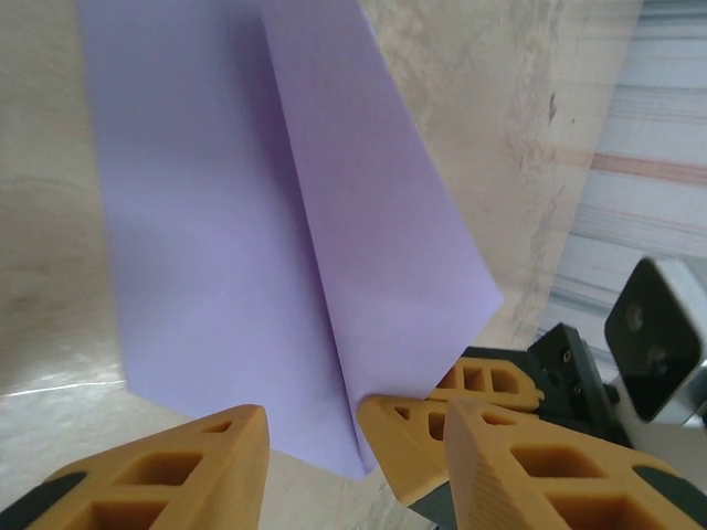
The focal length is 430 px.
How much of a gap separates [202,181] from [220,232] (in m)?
0.02

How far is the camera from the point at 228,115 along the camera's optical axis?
11.1 centimetres

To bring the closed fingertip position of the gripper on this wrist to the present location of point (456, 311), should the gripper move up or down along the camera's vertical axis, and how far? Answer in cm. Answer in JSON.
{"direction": "up", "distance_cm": 2.0}

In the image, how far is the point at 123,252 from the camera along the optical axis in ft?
0.33

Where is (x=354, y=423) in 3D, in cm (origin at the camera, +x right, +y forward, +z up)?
(0.2, 18.5, -6.9)

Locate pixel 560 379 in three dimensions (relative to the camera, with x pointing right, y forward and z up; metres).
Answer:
(0.086, 0.173, -0.047)

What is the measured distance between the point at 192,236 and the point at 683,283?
0.465 ft

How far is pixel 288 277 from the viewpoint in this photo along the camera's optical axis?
14.5 centimetres

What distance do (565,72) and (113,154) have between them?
392mm

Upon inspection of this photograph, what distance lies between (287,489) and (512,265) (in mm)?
303

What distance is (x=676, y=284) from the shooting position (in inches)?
4.97

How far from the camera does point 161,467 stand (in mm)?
72

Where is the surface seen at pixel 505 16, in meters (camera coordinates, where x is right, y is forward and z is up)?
(0.086, 0.235, 0.136)

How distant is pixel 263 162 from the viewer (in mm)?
125

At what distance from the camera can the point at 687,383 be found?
120 millimetres

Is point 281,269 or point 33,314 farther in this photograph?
point 281,269

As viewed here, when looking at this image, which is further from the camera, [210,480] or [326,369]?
[326,369]

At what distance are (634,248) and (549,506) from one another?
713 millimetres

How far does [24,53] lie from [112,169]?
0.081ft

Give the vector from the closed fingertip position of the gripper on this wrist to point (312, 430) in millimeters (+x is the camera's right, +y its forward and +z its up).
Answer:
(-16, 88, -37)

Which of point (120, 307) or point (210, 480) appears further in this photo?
point (120, 307)

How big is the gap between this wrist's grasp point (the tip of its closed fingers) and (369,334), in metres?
0.04

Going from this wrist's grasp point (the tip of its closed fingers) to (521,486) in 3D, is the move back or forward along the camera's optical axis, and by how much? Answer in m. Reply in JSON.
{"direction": "back", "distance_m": 0.035}

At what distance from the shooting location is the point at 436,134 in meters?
0.21

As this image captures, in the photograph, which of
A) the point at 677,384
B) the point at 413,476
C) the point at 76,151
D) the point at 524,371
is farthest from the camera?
the point at 524,371

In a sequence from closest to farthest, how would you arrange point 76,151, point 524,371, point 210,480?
point 210,480 → point 76,151 → point 524,371

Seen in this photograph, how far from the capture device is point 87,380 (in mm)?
101
